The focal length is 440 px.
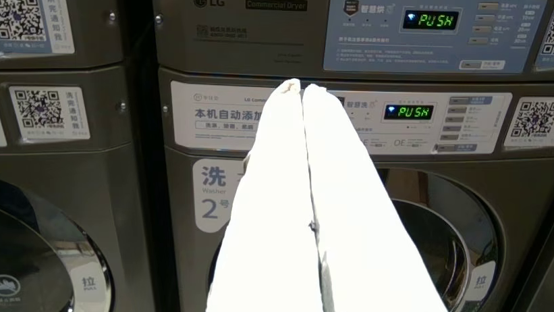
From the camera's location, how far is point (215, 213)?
731 millimetres

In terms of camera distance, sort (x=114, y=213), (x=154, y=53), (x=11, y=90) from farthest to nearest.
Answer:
(x=114, y=213), (x=154, y=53), (x=11, y=90)

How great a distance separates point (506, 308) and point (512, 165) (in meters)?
0.43

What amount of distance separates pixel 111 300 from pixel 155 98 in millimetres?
414

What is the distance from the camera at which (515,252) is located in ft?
2.76

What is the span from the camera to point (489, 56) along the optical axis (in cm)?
59.7

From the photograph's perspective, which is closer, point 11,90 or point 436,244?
point 11,90

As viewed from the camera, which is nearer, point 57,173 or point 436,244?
point 57,173

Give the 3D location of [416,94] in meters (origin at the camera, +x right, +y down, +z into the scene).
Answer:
(0.195, -0.087, 0.619)

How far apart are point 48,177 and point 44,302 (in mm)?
307

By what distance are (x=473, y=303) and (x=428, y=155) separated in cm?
39.4

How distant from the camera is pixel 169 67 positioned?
60.2cm

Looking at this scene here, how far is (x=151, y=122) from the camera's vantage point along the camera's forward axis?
2.320 feet

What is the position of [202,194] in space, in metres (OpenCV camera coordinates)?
(-0.119, 0.061, 0.710)

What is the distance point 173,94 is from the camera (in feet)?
2.04

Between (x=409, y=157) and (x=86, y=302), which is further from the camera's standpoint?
(x=86, y=302)

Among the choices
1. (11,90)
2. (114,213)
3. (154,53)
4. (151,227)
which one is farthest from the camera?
(151,227)

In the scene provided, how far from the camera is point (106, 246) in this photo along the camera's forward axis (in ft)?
2.54

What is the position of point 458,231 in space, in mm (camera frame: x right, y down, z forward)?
(319, 132, 798)

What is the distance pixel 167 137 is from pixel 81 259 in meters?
0.30

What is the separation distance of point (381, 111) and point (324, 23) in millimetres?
156

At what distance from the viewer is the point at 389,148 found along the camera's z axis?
2.186 feet

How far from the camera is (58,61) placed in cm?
57.5
